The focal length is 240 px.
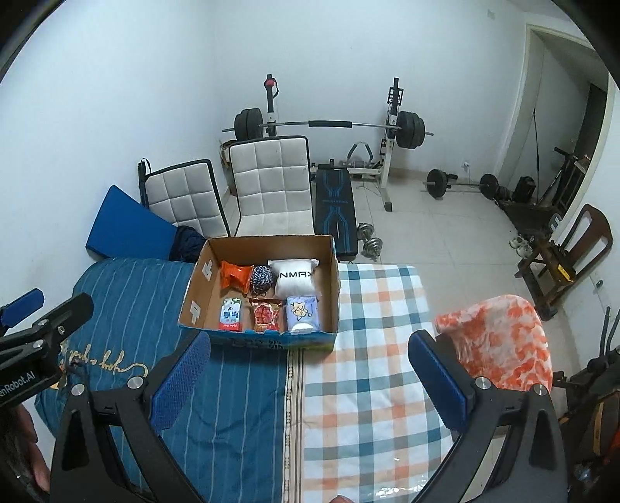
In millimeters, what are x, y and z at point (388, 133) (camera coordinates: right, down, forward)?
(699, -1110, 1750)

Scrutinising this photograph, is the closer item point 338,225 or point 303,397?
point 303,397

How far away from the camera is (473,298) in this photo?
56.04 inches

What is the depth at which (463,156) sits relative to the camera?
204.7cm

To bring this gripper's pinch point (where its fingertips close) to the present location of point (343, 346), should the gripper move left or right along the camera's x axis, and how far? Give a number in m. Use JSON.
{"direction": "right", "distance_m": 0.084}

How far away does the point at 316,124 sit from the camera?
1699 mm

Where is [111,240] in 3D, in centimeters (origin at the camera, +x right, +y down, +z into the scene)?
(-82.7, -9.4, 75.9)

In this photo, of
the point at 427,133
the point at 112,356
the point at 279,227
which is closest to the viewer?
the point at 112,356

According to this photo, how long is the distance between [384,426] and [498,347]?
1.306ft

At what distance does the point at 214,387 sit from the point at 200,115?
183.0 cm

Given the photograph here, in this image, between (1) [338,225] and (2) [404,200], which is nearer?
(1) [338,225]

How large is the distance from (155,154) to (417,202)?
221.2cm

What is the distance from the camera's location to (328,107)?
71.46 inches

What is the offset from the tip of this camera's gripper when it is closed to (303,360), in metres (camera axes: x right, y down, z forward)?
(-0.008, 0.187, 0.389)

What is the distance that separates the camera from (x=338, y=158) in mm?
2195

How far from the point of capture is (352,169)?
2.212 metres

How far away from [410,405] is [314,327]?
292mm

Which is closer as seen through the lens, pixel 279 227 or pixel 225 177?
pixel 279 227

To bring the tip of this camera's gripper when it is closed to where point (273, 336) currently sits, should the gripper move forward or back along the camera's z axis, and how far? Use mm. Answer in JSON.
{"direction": "forward", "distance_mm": 318}

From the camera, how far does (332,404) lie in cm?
45.0

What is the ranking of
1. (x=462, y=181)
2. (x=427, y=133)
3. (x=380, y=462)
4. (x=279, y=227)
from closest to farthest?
(x=380, y=462)
(x=279, y=227)
(x=427, y=133)
(x=462, y=181)

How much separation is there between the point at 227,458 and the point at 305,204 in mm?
1226

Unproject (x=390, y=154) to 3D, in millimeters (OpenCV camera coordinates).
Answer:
(754, -977, 1911)

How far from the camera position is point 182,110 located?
121.1 cm

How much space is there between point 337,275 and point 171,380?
0.468 meters

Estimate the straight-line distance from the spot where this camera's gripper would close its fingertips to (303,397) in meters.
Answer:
0.422

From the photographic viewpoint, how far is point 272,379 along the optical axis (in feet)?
1.612
